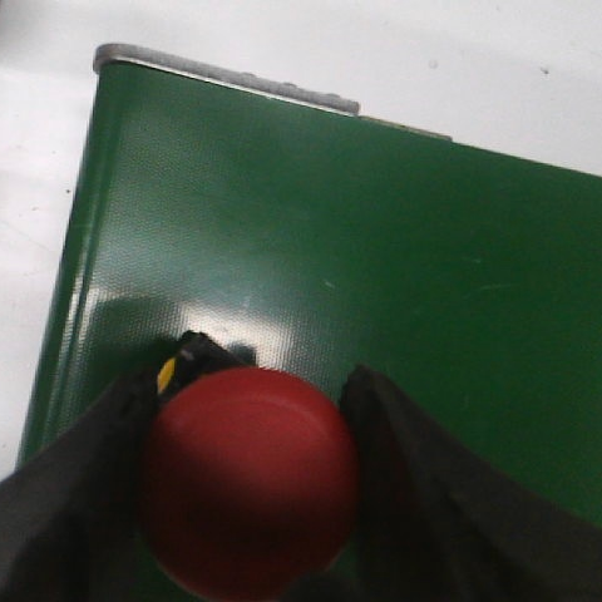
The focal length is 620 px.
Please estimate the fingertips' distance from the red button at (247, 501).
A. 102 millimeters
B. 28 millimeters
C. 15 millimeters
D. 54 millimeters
C
